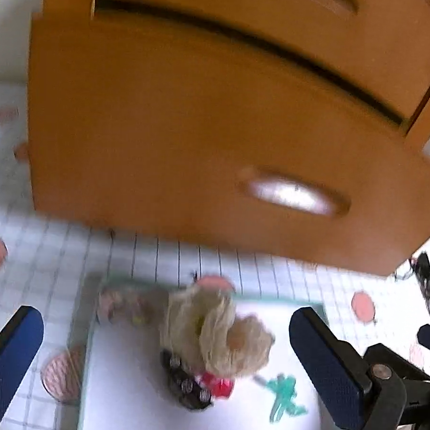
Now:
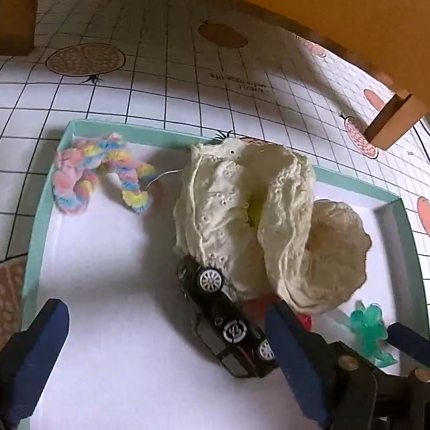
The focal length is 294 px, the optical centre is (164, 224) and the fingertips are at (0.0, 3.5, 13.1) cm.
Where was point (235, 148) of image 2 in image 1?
[191, 294]
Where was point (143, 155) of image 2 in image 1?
[144, 296]
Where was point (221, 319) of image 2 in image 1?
[179, 381]
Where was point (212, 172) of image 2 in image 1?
[178, 308]
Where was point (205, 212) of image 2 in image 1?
[173, 328]
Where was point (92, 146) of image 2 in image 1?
[118, 295]
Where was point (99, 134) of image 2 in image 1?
[121, 285]
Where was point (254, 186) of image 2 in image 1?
[200, 314]
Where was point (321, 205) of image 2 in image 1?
[241, 321]
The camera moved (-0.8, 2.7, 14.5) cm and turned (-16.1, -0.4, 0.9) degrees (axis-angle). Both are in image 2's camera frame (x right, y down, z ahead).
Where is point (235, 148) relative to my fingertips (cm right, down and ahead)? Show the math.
Match in image 1: (191, 294)
Lens distortion: small
Without the rotation = (191, 294) rotated by (16.1, 0.4, -0.9) degrees = (193, 210)
Parallax in y = 210 - 148 = 62 px
Pixels from centre = 210 - 224 = -14 px
Depth = (focal length * move down - pixels from centre * move ahead) / parallax = (294 * 2.7 - (-14) * 14.5) / 62 = (793.8 - (-203)) / 62 = 996.8 / 62 = 16.1 cm
Right of the camera: about 4.1 cm
Down from the camera: about -4.3 cm
From the fingertips = (right, down, depth) - fingertips = (4.1, -4.3, 16.1) - (0.0, 3.5, 13.1) = (4.1, -7.8, 3.0) cm
Between the fingers? no
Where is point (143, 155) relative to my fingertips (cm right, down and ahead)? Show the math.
Match in image 1: (144, 296)
Lens distortion: small
Without the rotation = (144, 296) rotated by (16.1, 0.4, -0.9) degrees = (147, 212)
Parallax in y = 212 - 155 = 57 px
Pixels from centre = 212 - 224 = -12 px
Depth = (focal length * move down - pixels from centre * move ahead) / parallax = (294 * 2.7 - (-12) * 14.5) / 57 = (793.8 - (-174)) / 57 = 967.8 / 57 = 17.0 cm
Right of the camera = (x - centre x) * depth / focal length = (143 - 164) * 17.0 / 294 = -1.2 cm
Down from the camera = (y - centre y) * depth / focal length = (155 - 224) * 17.0 / 294 = -4.0 cm
From the fingertips = (right, down, depth) - fingertips = (-1.2, -4.0, 17.0) - (0.0, 3.5, 13.1) = (-1.2, -7.5, 3.9) cm
Between the fingers? no
